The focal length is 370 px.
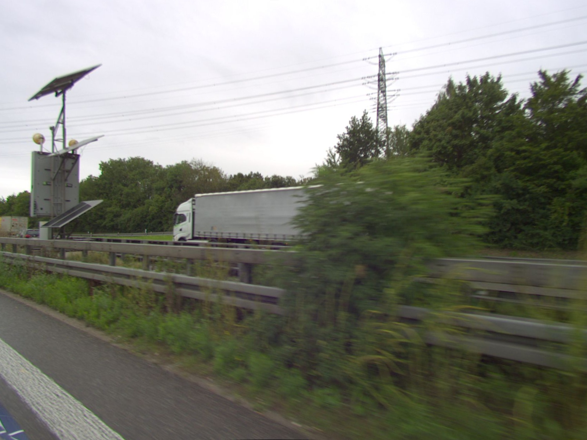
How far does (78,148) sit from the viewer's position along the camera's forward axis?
10.5 meters

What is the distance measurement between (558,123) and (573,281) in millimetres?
24033

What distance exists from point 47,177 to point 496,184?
2303 cm

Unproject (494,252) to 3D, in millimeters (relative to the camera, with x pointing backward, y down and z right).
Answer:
(-3480, 289, 1851)

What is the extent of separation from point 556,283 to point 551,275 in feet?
1.12

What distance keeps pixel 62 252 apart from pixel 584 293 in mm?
10326

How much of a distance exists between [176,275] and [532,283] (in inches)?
430

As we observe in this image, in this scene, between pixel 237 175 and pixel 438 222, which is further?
pixel 237 175

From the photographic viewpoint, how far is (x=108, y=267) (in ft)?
24.4

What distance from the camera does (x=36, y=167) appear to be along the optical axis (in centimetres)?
1133

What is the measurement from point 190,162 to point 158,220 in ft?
43.6

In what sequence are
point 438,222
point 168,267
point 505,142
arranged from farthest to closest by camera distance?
1. point 505,142
2. point 168,267
3. point 438,222

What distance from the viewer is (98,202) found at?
11.1 meters

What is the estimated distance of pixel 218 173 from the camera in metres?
72.6

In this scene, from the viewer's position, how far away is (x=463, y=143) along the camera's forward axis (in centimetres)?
2654

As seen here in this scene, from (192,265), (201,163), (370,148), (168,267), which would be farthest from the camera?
(201,163)

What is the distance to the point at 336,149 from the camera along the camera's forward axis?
173 feet

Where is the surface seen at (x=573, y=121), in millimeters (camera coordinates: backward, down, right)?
(-22865, -5781, 16810)

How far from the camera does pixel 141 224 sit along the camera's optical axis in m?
75.0

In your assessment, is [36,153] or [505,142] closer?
[36,153]

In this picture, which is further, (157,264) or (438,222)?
(157,264)

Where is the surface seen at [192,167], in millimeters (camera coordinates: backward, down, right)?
(-69143, -9746, -19302)

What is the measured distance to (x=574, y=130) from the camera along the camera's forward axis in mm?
25223
